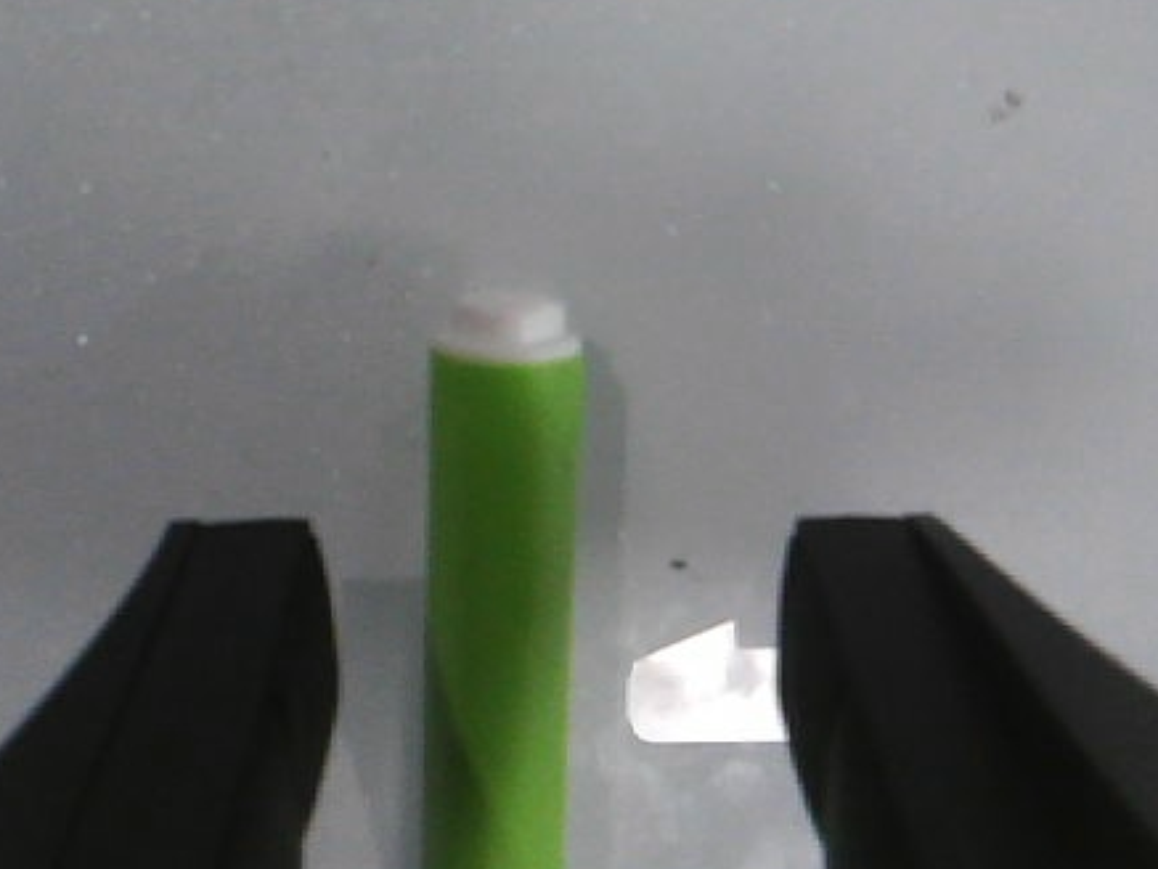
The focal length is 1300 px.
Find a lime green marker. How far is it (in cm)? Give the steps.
Location: (507, 358)
Endpoints: (427, 612), (570, 615)
Size in pixels = √((570 - 427)² + (615 - 612)²) = 143 px
Physical size ≈ 1.5 cm
Distance = focal length · physical size / size in pixels = 1300 · 1.5 / 143 = 13.6 cm
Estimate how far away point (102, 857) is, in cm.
7.4
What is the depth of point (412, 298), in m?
0.142
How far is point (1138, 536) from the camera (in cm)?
14.6
